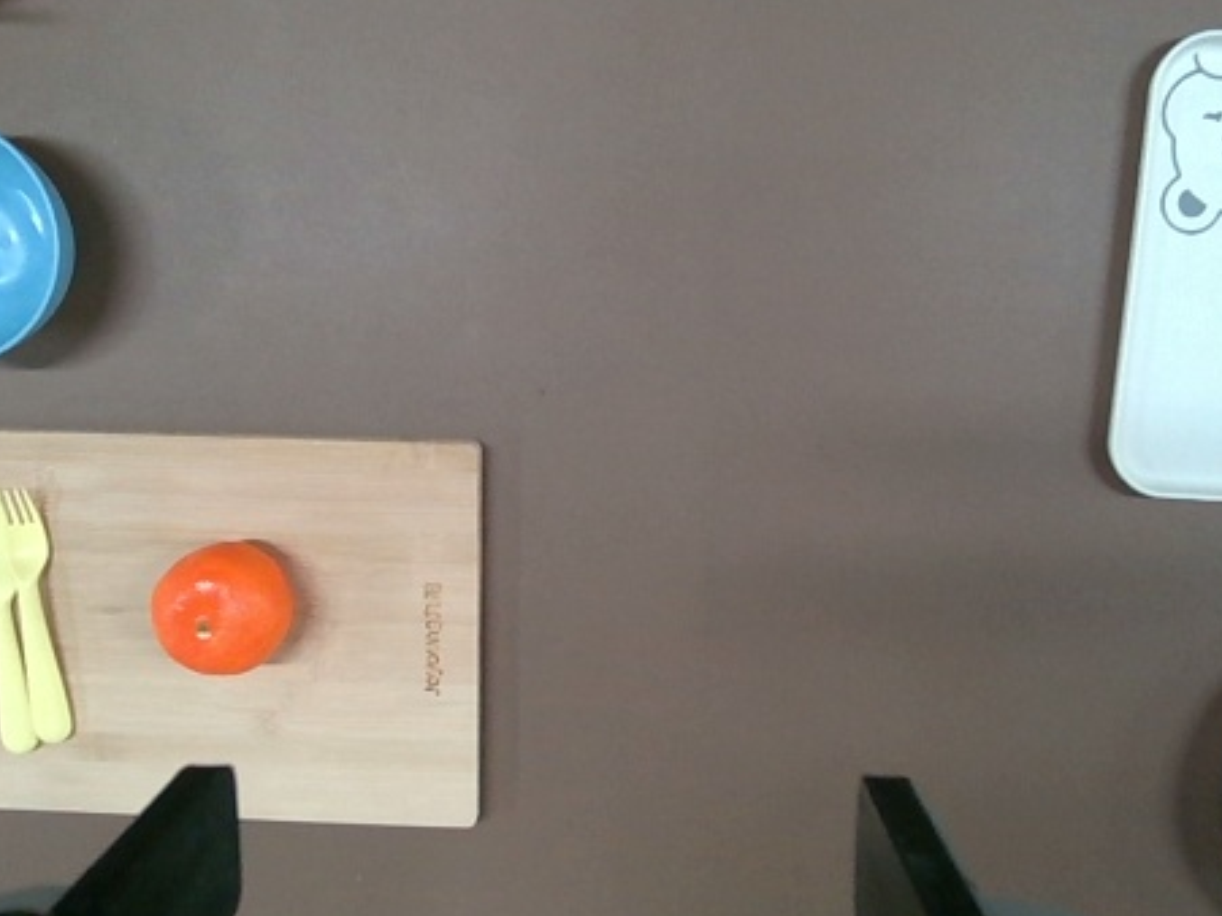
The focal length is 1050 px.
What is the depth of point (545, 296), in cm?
62.1
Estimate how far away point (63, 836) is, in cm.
66.4
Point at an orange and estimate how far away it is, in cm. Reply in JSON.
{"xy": [223, 602], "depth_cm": 57.4}
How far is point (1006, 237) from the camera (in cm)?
61.2
